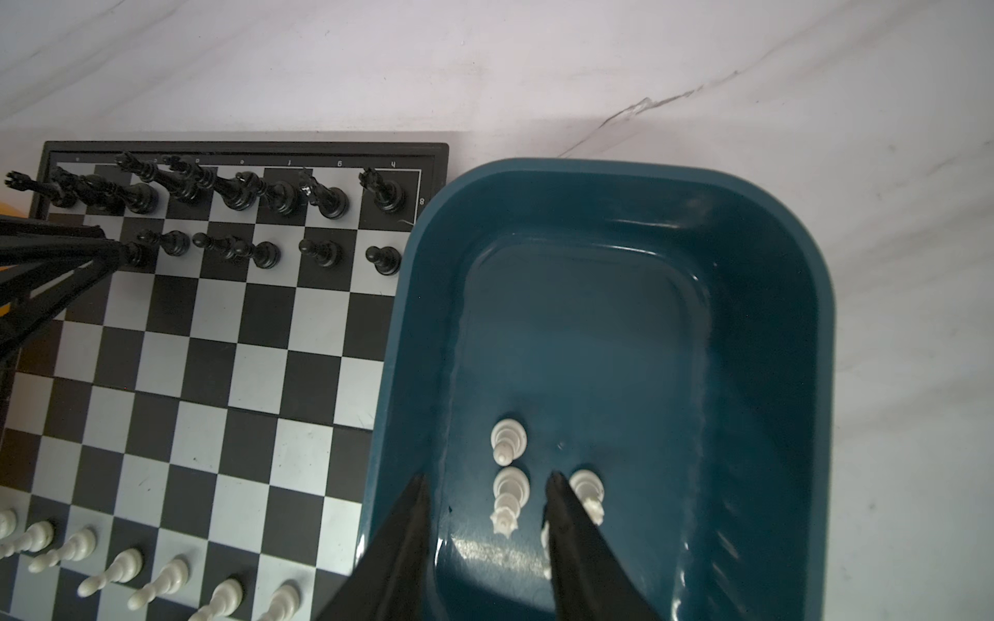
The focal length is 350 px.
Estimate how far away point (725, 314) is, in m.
0.175
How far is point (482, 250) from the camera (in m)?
0.206
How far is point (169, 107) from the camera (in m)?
0.271
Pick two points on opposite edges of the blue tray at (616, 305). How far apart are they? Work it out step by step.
True span ≈ 16.5 cm
Edges: (381, 385), (830, 403)
Span in pixels = √((830 − 381)² + (403 − 385)²) = 449 px
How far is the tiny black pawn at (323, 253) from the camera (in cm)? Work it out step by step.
True span ≈ 2.3 cm
Edges: (300, 251), (341, 255)
Span in pixels = √((341 − 300)² + (255 − 251)²) = 41 px
Distance from the camera = focal length × true span / span in pixels = 350 × 2.3 / 41 = 19.6 cm
